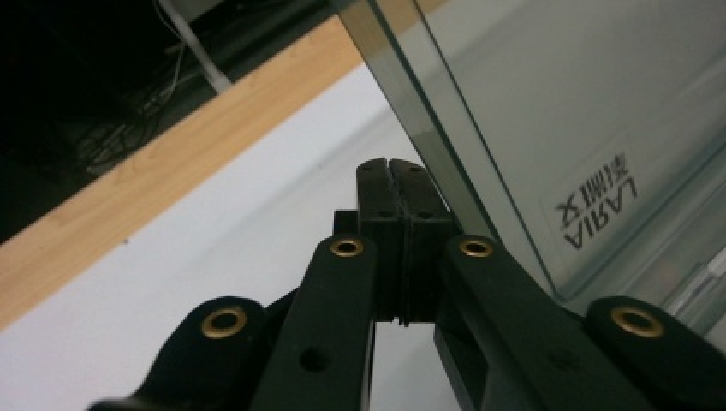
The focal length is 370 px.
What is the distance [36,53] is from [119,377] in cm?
146.4

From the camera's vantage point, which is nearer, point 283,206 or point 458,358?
point 458,358

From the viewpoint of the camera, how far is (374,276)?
69 millimetres

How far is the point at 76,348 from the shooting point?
0.573ft

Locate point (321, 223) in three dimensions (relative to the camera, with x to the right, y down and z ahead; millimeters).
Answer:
(-19, 9, 179)

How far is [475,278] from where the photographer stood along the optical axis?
68mm

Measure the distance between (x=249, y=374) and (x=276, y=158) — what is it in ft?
0.55

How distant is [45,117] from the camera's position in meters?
1.41

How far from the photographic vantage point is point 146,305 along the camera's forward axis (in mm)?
178

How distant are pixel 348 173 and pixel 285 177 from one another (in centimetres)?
3.6

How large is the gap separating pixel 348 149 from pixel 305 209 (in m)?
0.04

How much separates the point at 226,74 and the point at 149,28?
364 mm

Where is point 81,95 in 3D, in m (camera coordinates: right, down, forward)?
(-0.962, -0.377, 1.263)

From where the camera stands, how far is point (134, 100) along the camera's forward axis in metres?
1.56

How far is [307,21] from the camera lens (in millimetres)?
1578

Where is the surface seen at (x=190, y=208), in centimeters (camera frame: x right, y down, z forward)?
(-9.5, 0.2, 20.7)

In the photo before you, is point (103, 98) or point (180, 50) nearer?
point (103, 98)

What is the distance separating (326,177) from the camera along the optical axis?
0.637 ft

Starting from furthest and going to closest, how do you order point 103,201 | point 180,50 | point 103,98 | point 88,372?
point 180,50 > point 103,98 > point 103,201 > point 88,372

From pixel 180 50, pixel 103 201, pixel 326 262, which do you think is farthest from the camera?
pixel 180 50

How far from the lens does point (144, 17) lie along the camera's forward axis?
142.3cm

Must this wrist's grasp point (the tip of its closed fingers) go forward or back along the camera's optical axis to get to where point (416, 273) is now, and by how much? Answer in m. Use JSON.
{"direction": "back", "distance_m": 0.026}

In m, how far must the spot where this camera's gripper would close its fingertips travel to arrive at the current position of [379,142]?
0.10

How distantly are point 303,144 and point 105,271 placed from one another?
12.6 cm

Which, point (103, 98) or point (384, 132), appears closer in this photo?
point (384, 132)

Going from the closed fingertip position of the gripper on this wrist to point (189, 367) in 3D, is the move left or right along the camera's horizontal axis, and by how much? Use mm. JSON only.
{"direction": "left", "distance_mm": 35}

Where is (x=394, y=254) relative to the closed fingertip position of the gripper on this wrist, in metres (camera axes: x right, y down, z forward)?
(-0.003, 0.005, -0.025)
